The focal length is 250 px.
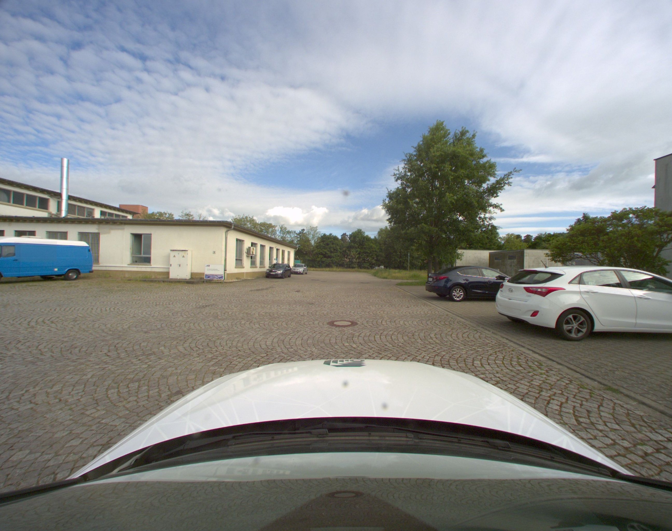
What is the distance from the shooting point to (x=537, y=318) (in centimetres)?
513

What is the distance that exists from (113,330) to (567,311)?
31.5ft

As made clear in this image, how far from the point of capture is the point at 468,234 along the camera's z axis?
16.8m

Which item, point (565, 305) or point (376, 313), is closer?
point (565, 305)

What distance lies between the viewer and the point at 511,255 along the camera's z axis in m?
36.5

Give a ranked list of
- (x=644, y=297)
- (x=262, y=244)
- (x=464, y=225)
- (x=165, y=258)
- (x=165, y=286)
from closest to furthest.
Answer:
(x=644, y=297)
(x=165, y=286)
(x=464, y=225)
(x=165, y=258)
(x=262, y=244)

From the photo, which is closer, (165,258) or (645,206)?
(645,206)

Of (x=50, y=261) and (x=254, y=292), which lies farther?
(x=50, y=261)

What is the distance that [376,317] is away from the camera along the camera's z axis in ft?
22.9

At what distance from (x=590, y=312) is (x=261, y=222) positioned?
71541 mm

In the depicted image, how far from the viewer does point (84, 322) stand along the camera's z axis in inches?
247

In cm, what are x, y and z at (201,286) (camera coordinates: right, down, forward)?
(-797, 129, 1436)

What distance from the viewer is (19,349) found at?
14.3ft

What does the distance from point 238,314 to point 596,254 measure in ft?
55.0

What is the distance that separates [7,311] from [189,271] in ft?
36.3

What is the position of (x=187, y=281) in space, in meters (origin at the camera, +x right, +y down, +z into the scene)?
(-9.71, 1.12, 15.98)

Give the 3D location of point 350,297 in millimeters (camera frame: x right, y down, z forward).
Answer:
(456, 1473, 11312)

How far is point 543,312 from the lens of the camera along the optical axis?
16.6ft

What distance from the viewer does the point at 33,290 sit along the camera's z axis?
10710 mm

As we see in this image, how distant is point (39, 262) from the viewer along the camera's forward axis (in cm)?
1384

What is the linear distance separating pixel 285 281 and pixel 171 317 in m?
13.0

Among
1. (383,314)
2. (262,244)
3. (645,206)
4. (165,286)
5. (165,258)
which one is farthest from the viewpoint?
(262,244)

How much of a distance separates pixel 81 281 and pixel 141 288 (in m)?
5.88
